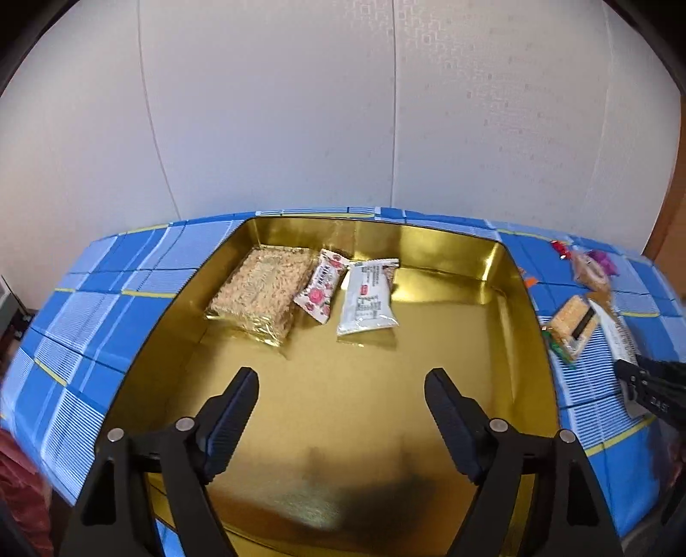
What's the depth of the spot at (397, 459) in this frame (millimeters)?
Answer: 143 millimeters
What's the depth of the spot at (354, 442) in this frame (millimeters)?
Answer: 153 millimeters
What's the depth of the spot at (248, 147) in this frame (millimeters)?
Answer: 335 millimeters
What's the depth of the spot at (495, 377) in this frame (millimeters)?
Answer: 176 millimeters
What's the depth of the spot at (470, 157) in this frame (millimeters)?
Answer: 321 millimeters
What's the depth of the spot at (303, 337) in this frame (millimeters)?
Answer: 214 millimeters
